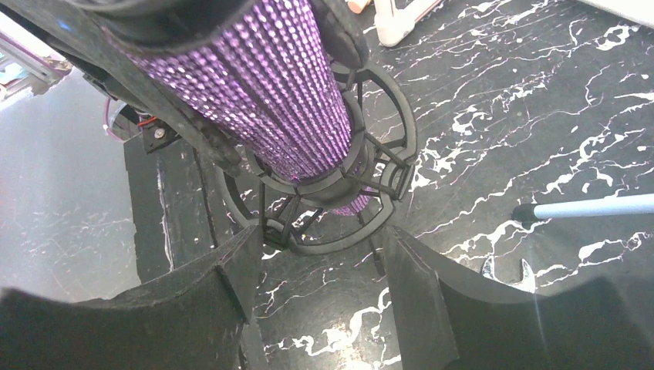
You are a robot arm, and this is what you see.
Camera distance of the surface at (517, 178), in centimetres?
35.8 centimetres
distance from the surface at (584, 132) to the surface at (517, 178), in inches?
3.4 inches
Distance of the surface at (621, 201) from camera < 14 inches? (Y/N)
Y
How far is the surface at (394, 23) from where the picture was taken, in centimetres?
45.1 centimetres
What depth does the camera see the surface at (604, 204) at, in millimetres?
252 millimetres
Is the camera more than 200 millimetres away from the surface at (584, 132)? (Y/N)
Y
